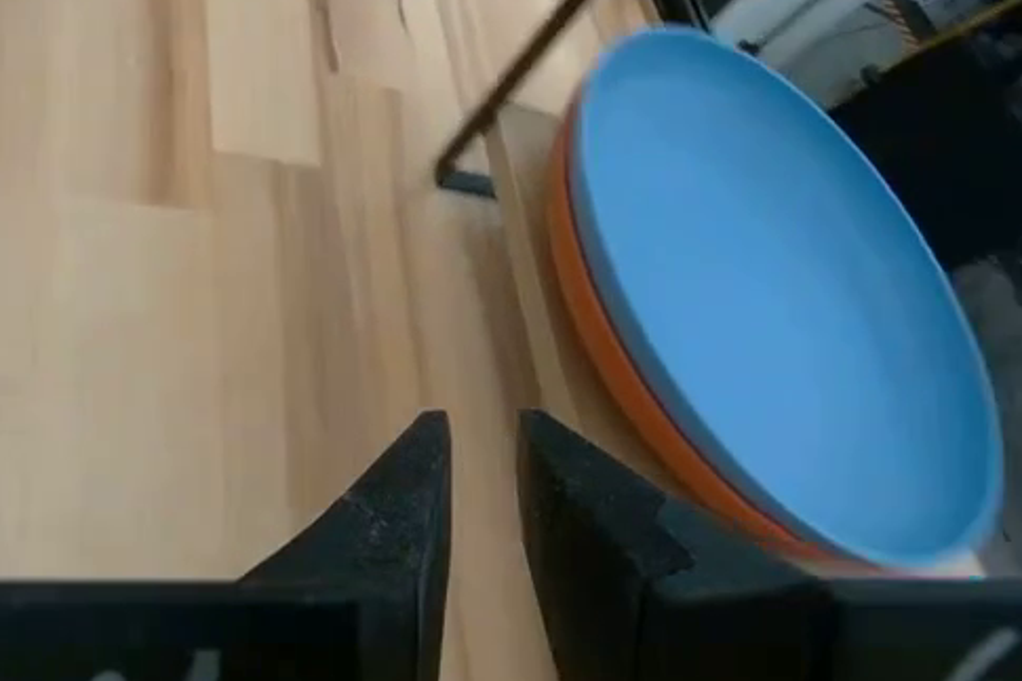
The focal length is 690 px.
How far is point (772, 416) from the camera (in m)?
0.232
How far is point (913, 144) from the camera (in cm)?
181.6
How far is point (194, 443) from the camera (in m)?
0.198
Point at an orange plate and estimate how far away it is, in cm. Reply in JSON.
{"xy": [641, 418], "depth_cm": 18.3}
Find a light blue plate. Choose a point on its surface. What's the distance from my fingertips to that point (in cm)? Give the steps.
Where the fingertips would meet: at (493, 434), depth ≈ 10.9 cm
Light blue plate: at (768, 294), depth ≈ 26.0 cm
Forward = object depth − fingertip depth = 26.0 − 10.9 = 15.1 cm
Right of the fingertips ≈ 11.9 cm
Down from the fingertips ≈ -2.7 cm
Distance = √(forward² + right² + down²) = √(15.1² + 11.9² + (-2.7)²) = 19.4 cm
